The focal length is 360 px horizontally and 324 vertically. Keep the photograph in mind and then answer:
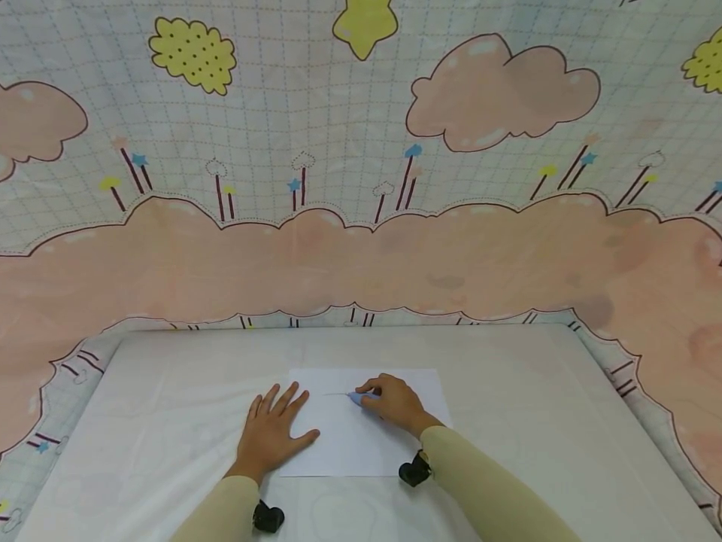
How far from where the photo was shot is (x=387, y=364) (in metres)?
0.751

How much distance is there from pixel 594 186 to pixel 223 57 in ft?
1.787

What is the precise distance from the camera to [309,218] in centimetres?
54.0

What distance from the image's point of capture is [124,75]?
36.8 cm

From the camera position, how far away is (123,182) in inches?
17.83

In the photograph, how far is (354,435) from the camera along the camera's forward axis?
0.619m

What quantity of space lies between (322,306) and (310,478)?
0.333m

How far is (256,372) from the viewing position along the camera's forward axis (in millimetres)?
705

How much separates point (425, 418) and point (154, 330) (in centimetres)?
59.4

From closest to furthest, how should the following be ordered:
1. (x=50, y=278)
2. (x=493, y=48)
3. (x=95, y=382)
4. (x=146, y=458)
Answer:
1. (x=493, y=48)
2. (x=50, y=278)
3. (x=146, y=458)
4. (x=95, y=382)

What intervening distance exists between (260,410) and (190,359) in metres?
0.211

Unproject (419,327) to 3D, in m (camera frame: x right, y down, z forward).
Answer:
(0.131, 0.141, 0.824)

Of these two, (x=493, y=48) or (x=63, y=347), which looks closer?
(x=493, y=48)

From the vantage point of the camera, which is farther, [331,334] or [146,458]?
[331,334]

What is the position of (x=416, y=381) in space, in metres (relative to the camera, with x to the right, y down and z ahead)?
(0.108, 0.239, 0.720)

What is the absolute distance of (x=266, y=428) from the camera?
59.8 centimetres

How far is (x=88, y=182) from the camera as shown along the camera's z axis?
42.0 centimetres

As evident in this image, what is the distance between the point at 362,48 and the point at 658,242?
0.575 meters

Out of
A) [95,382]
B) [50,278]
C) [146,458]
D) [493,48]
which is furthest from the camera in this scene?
[95,382]

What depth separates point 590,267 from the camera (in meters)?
0.717

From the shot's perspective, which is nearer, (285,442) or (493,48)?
(493,48)

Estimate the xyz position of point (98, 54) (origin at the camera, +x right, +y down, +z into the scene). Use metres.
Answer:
(-0.265, -0.242, 0.344)

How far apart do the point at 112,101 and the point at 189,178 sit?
123 mm
